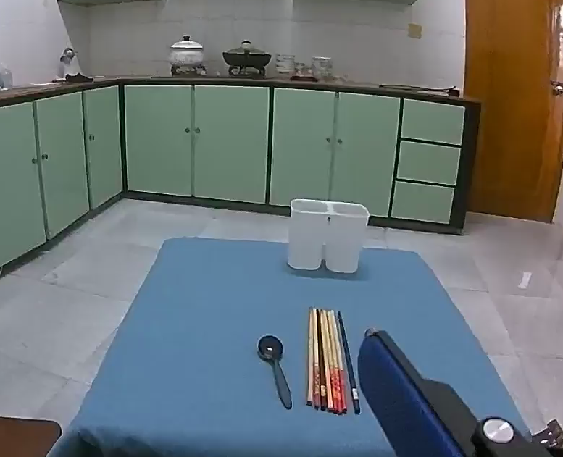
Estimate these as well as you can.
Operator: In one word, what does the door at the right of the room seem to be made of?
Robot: Wood
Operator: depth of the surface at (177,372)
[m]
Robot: I'd say 0.6 metres.
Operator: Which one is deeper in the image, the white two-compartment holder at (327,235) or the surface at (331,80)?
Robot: The farther one is the surface at (331,80).
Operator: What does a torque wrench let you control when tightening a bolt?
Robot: It lets you control how much twisting force is applied to the bolt.
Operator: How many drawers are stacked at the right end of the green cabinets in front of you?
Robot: Three drawers
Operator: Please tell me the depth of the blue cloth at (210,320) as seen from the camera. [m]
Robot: I'd say 0.7 metres.
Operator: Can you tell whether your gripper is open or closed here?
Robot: No, only a blue and black part shows at the lower right, so I can't tell whether the gripper is open or closed.
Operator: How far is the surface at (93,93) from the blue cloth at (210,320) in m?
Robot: roughly 2.0 metres
